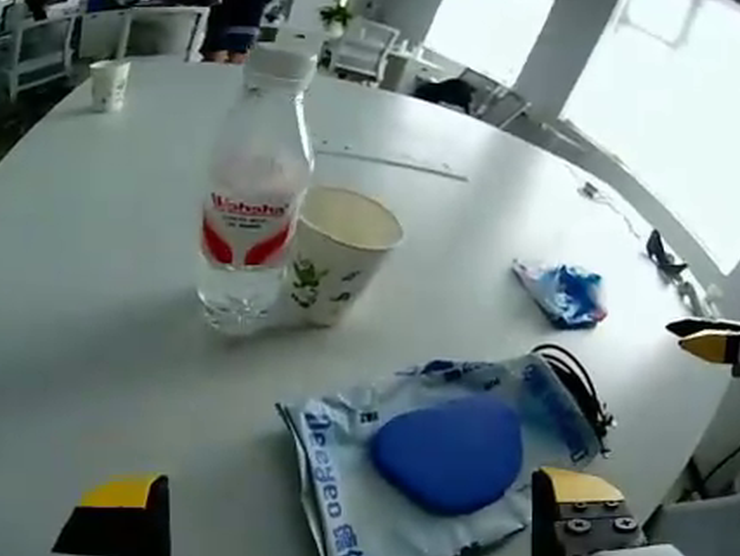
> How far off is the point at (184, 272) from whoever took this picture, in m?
That's 0.254 meters.
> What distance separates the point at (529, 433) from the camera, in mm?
Approximately 230 millimeters.
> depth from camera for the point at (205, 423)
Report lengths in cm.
17.8 centimeters from the camera.
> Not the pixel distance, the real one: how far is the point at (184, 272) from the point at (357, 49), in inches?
approx 126.5 inches
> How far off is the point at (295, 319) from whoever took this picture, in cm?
Around 25.9 centimeters.
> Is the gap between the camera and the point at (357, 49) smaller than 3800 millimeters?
Yes.
